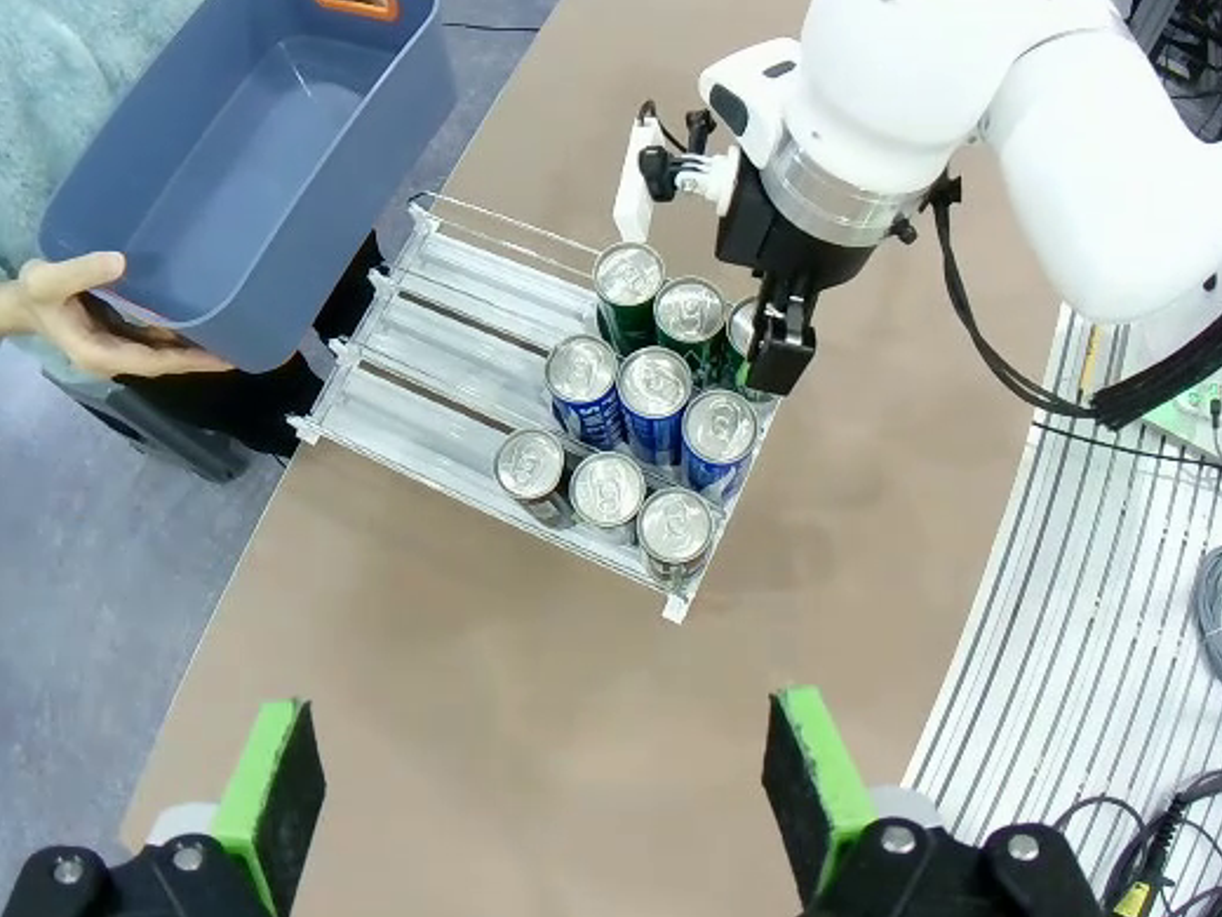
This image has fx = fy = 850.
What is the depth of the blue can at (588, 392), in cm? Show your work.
True size ≈ 4.5 cm
Opposite edges: (550, 397), (615, 390)
Size in pixels = √((615 - 550)² + (397 - 390)²) = 65 px
Distance = focal length · true size / size in pixels = 850 · 4.5 / 65 = 58.8 cm
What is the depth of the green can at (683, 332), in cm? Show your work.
True size ≈ 4.6 cm
Opposite edges: (656, 332), (722, 332)
Size in pixels = 722 - 656 = 66 px
Distance = focal length · true size / size in pixels = 850 · 4.6 / 66 = 59.2 cm
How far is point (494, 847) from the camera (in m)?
0.638
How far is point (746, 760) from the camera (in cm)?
62.8
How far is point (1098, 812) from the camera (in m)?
0.670
